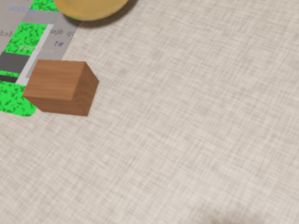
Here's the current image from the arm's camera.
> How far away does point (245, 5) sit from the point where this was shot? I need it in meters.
0.323 metres.
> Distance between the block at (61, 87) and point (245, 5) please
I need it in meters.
0.228 metres.
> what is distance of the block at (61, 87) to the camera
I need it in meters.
0.278 metres.
